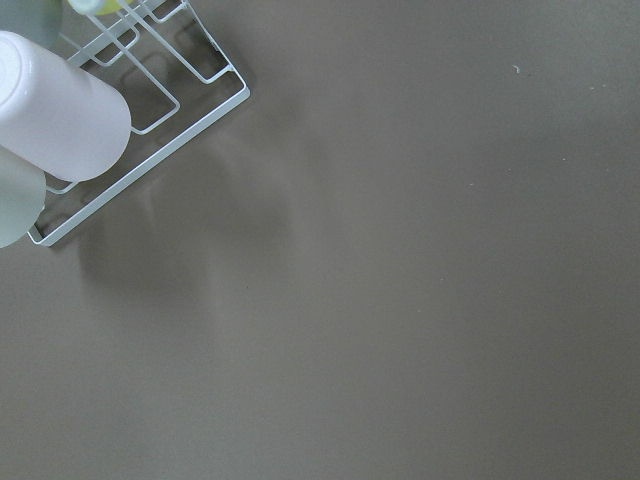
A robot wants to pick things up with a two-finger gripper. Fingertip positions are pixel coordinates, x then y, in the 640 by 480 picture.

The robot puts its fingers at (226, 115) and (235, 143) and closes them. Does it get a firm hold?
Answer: No

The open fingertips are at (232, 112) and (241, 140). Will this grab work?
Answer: No

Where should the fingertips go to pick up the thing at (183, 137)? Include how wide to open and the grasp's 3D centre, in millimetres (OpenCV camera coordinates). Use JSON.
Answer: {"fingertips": [[138, 158], [152, 181]], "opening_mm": 26, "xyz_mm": [-155, -65, 411]}

